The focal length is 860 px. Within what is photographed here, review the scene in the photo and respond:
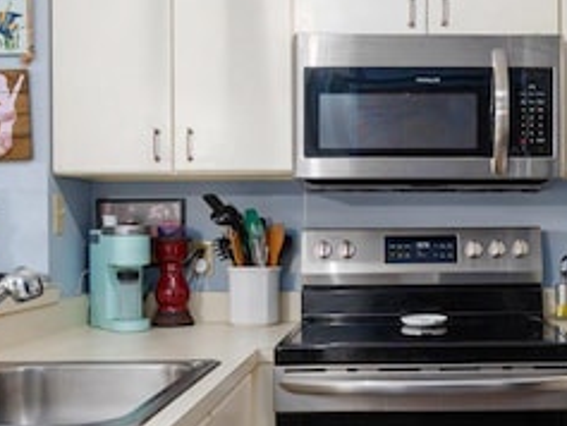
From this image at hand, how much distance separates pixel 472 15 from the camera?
93.4 inches

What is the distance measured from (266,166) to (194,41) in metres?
0.39

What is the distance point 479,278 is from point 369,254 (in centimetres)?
34

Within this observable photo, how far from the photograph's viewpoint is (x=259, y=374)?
2.12m

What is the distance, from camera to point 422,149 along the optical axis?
7.64 ft

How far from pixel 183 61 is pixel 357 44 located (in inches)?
19.3

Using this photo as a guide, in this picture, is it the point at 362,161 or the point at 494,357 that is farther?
the point at 362,161

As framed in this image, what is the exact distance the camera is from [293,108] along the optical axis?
243 centimetres

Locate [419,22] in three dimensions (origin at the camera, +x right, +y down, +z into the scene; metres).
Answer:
(0.38, -0.52, 2.39)

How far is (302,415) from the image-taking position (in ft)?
6.68

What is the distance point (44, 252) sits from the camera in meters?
2.56

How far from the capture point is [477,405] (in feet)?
6.43

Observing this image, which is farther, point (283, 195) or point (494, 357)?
point (283, 195)

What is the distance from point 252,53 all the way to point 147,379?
3.26ft

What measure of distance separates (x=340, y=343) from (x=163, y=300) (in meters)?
0.77

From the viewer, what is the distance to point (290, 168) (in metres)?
2.44

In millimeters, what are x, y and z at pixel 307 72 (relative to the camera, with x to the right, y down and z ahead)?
(71, -374, 2369)

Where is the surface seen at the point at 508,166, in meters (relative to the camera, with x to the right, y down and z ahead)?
(0.61, -0.13, 2.28)

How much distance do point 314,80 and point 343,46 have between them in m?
0.12

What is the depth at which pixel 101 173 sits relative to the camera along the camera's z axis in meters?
2.54
